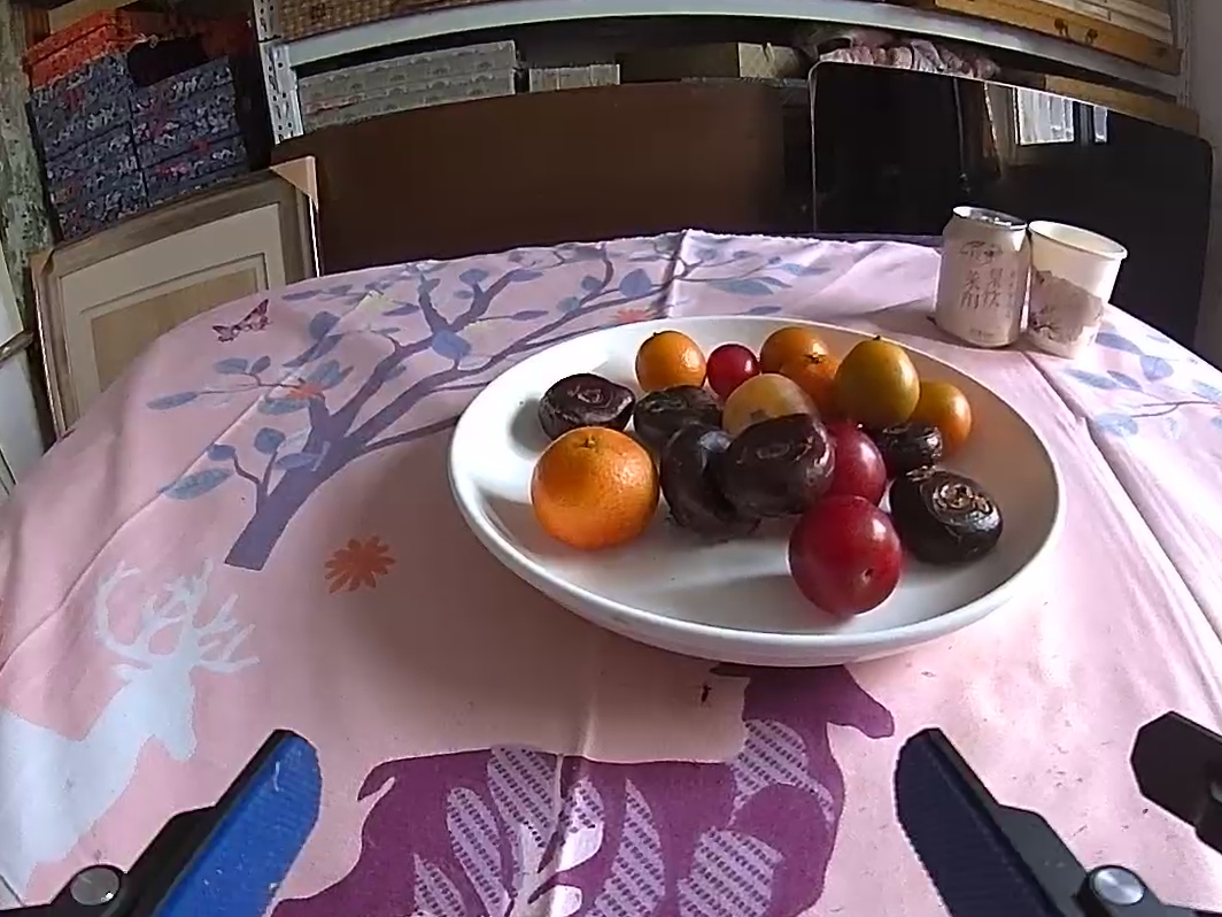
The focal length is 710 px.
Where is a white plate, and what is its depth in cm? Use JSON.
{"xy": [727, 601], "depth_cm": 24.2}
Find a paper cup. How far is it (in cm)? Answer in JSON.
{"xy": [1072, 264], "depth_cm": 36.6}
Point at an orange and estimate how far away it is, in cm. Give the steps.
Pixel: (593, 477)
Opposite edges: (531, 488), (657, 488)
Apparent size = 657 - 531 = 126 px
Actual size ~ 4.5 cm
Depth = focal length * actual size / apparent size = 710 * 4.5 / 126 = 25.4 cm
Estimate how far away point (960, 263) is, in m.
0.41
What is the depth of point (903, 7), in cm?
92.7
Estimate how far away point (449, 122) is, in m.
1.03
